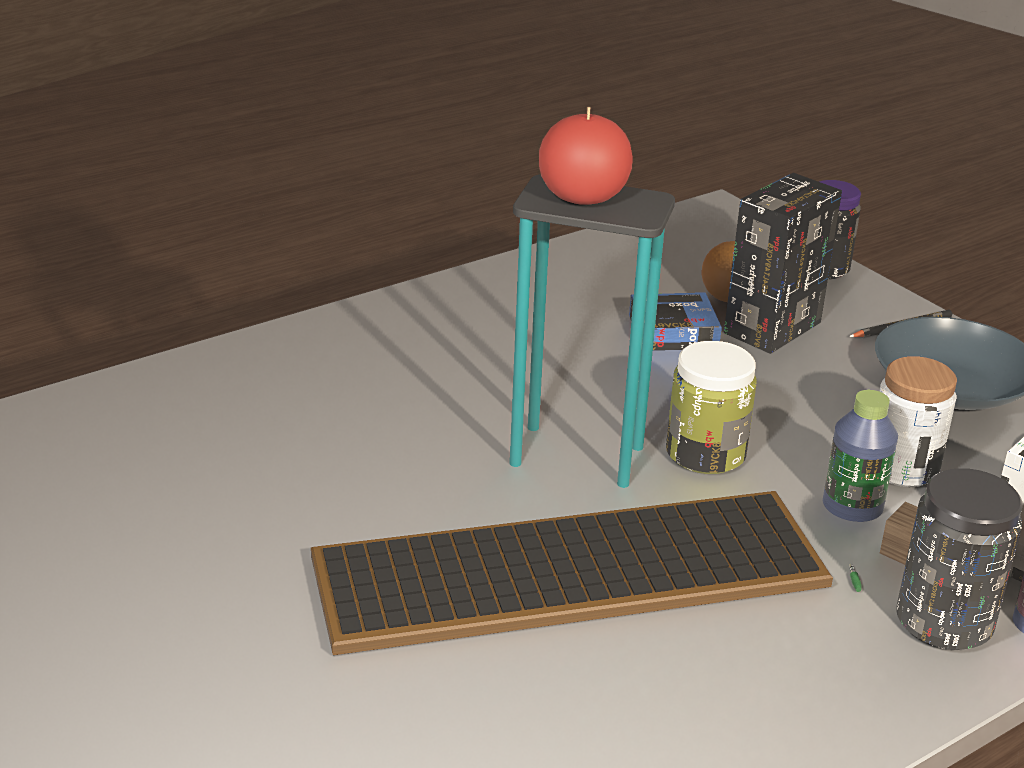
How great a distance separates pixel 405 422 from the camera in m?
1.546

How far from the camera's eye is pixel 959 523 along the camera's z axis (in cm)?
122.0

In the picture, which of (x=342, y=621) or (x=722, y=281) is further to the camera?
(x=722, y=281)

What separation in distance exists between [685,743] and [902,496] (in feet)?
1.335

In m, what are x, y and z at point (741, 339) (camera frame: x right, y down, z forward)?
(0.252, -0.049, 1.705)

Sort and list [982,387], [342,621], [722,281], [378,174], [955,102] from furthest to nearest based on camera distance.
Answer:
[955,102] → [378,174] → [722,281] → [982,387] → [342,621]

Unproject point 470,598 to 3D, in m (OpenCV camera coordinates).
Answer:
(-0.035, 0.178, 1.293)

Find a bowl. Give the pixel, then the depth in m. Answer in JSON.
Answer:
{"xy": [966, 352], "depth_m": 1.681}

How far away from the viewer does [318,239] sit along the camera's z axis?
3288mm

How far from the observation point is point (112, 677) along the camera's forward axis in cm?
122.2

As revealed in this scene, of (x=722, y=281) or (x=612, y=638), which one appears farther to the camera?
(x=722, y=281)

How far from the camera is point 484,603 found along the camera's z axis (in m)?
1.288

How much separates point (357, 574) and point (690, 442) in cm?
35.4

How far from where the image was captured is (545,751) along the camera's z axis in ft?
3.841

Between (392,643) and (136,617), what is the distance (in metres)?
0.215

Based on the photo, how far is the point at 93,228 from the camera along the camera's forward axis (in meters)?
3.294

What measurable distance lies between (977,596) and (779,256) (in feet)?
1.623

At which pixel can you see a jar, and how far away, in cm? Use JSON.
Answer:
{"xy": [919, 416], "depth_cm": 143.3}

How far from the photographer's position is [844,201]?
178.2 centimetres
